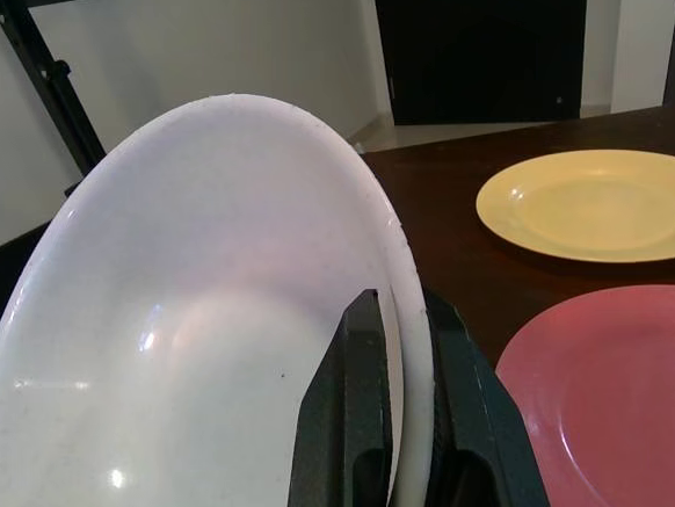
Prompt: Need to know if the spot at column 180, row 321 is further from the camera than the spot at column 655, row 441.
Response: No.

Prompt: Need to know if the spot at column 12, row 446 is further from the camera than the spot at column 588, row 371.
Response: No.

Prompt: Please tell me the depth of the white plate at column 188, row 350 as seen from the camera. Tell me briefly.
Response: I'd say 0.150 m.

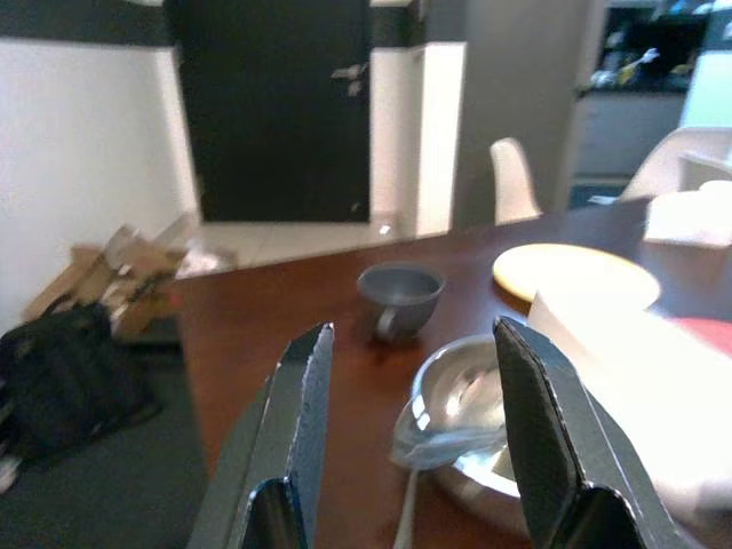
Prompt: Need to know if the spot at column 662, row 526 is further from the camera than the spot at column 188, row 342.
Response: No.

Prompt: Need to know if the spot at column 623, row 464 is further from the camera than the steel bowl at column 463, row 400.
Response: No.

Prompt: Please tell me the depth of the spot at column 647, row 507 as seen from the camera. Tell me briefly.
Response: I'd say 0.061 m.

